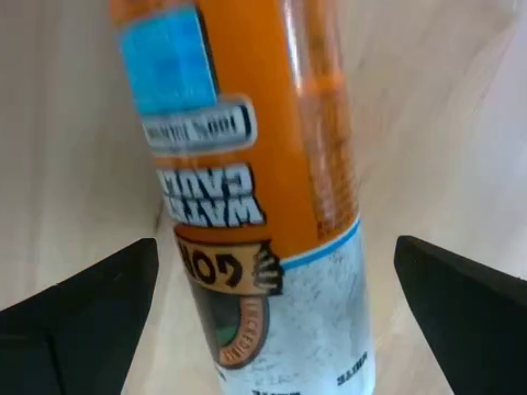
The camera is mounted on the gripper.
> To get the tool pointing straight at the orange-and-white caulk tube at (234, 69), which way do I go and by how much in meters?
Left by 0.013 m, then up by 0.054 m.
